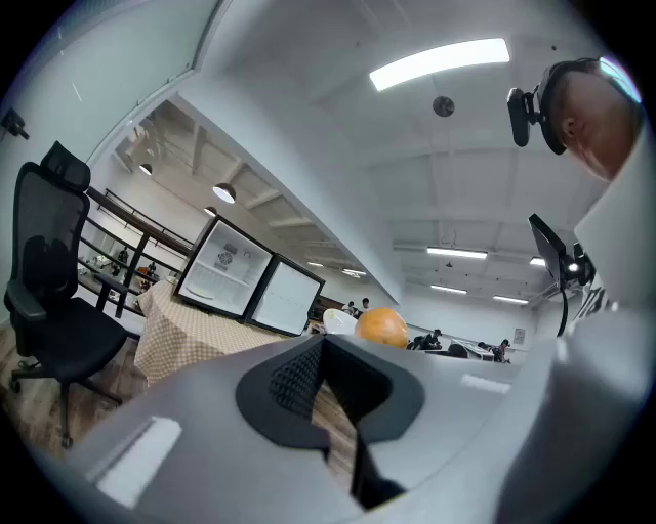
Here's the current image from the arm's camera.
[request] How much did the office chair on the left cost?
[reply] The price of the chair cannot be determined from the photo.
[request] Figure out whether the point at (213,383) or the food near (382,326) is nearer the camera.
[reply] the point at (213,383)
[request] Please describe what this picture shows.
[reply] A fisheye view shows a bright indoor workspace with a round orange item on a pale surface, a dark office chair, two dark-framed white panels by a checked cloth, and a person wearing a head-mounted device.
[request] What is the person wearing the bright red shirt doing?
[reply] The visible clothing is white, not red.
